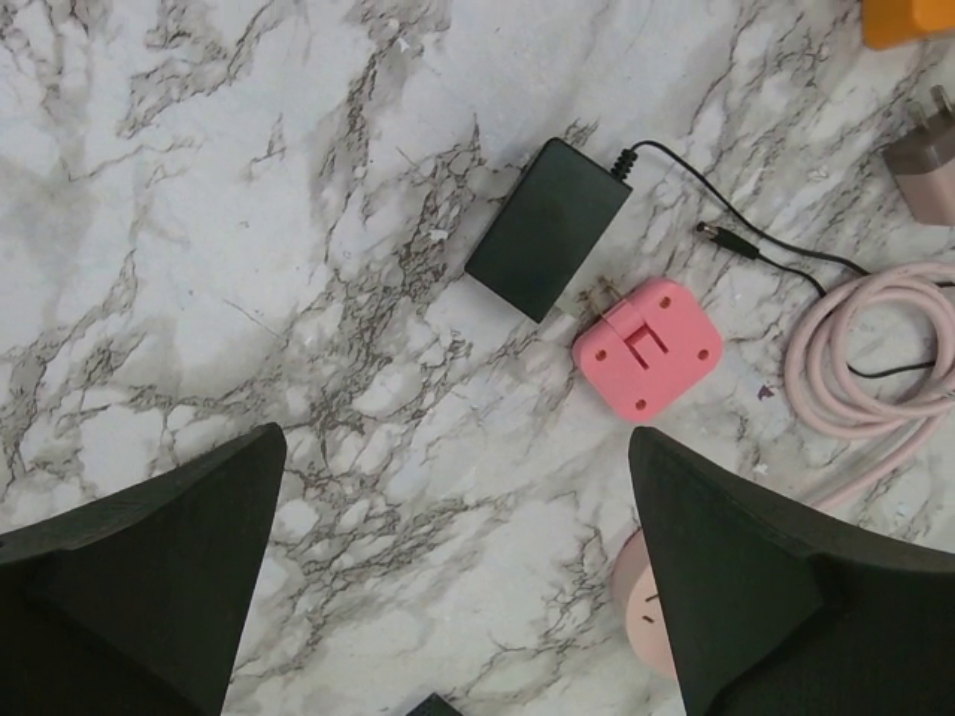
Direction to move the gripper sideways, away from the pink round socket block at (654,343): left.
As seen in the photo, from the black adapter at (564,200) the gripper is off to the left.
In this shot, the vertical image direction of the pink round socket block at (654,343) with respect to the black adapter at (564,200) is down.
